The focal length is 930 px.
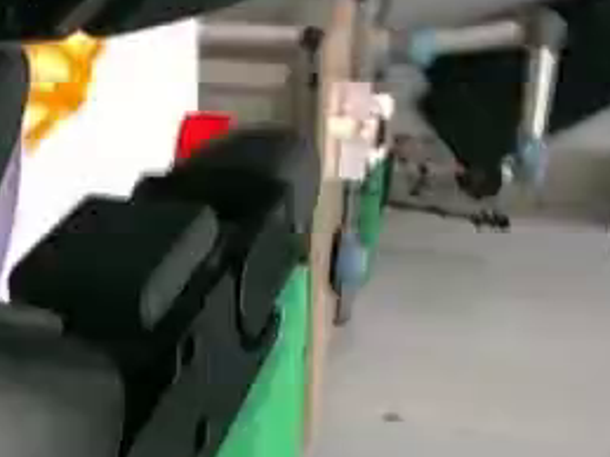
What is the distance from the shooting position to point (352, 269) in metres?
2.33

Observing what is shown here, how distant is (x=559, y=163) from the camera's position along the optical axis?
13.261 ft

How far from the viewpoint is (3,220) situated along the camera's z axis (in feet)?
1.43

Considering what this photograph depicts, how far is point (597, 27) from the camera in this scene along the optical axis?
2622 mm

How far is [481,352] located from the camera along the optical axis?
2.85m

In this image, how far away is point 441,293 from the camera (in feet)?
9.98

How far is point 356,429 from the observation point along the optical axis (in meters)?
2.67

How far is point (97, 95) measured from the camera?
62.5cm

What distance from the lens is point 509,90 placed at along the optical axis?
251.8 centimetres
